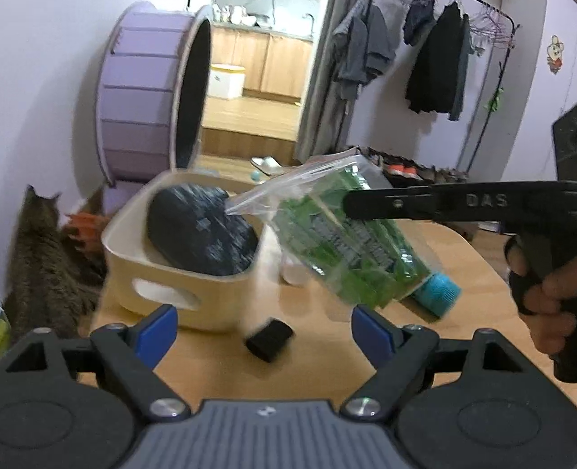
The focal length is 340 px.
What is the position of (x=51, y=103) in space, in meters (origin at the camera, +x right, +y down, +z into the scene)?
(-0.713, -0.400, 0.771)

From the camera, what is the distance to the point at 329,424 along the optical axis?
5.7cm

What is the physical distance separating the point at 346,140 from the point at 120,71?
150.7 centimetres

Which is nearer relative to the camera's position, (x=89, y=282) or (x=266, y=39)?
(x=89, y=282)

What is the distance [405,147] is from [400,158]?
212 millimetres

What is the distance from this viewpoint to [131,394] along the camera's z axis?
6.2cm

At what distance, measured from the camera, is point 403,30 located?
1.664m

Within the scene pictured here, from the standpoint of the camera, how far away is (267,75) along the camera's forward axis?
321.5cm

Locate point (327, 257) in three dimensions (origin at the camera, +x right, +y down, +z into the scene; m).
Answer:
(0.028, 0.016, 0.236)

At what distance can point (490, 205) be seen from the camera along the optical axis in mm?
145

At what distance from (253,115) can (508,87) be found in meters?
1.951

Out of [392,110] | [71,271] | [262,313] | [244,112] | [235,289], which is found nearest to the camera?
[235,289]

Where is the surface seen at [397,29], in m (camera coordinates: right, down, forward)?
(0.706, -1.272, 1.732)

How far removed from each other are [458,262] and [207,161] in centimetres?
176.0

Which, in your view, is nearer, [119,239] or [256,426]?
[256,426]

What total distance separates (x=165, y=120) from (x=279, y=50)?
8.716 ft

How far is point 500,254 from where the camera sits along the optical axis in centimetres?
180.3

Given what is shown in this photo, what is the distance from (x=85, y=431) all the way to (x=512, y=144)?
227.4 centimetres

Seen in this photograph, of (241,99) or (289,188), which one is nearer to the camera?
(289,188)

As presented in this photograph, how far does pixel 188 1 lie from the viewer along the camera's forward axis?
2.005 metres

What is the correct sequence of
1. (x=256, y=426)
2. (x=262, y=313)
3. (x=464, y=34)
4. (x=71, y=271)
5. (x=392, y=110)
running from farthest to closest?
(x=392, y=110), (x=464, y=34), (x=71, y=271), (x=262, y=313), (x=256, y=426)

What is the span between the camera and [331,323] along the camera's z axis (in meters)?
0.328

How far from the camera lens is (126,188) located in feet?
3.787
